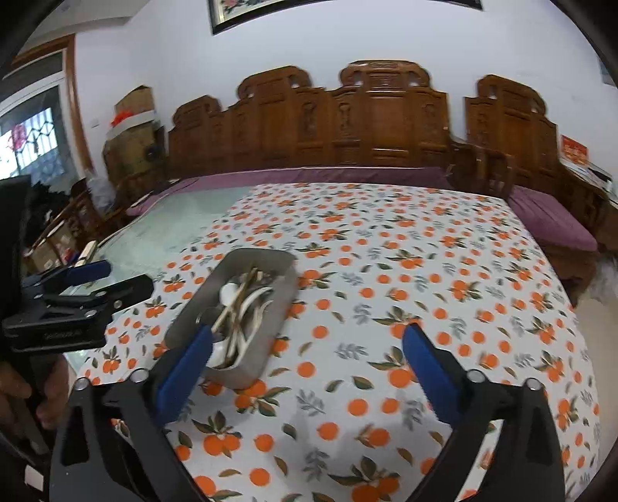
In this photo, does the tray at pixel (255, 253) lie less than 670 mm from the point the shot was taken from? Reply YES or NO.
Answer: YES
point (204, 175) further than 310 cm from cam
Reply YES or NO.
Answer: NO
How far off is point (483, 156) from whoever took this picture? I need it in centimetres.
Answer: approximately 57.6 cm
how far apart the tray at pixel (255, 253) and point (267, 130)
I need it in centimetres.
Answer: approximately 127.7 cm
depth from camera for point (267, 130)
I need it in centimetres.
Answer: approximately 134.7 cm
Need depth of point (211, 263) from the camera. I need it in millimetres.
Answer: approximately 462 mm
